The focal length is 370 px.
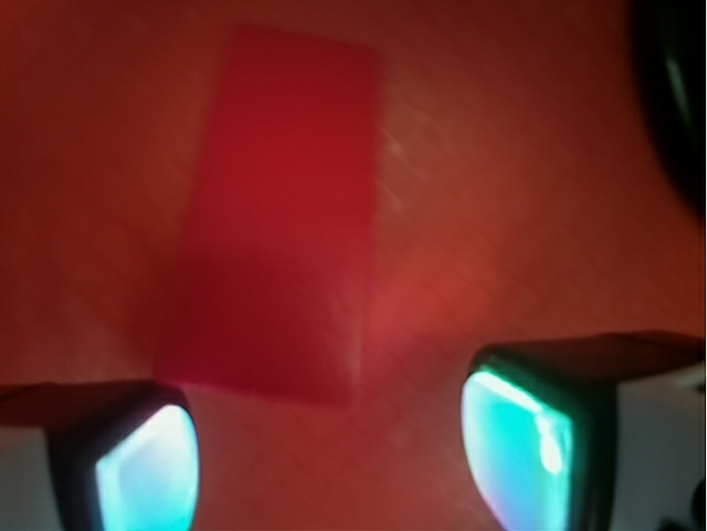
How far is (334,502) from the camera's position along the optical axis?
89 millimetres

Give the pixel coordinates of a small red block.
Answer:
(282, 221)

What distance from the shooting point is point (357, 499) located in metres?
0.09

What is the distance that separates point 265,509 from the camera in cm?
8.8
